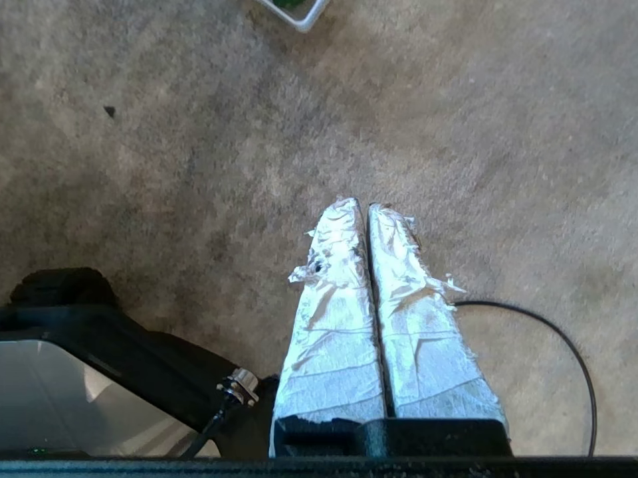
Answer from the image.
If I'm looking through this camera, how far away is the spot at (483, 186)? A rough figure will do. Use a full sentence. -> The spot at (483, 186) is at a depth of 53 cm.
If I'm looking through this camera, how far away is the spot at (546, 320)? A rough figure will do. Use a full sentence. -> The spot at (546, 320) is at a depth of 57 cm.
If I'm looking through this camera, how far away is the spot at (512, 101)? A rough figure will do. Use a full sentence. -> The spot at (512, 101) is at a depth of 51 cm.
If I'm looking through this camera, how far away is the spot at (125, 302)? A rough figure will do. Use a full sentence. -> The spot at (125, 302) is at a depth of 54 cm.
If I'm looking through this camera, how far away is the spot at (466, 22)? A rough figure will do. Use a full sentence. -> The spot at (466, 22) is at a depth of 49 cm.
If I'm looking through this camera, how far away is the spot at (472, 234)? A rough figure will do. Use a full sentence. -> The spot at (472, 234) is at a depth of 54 cm.
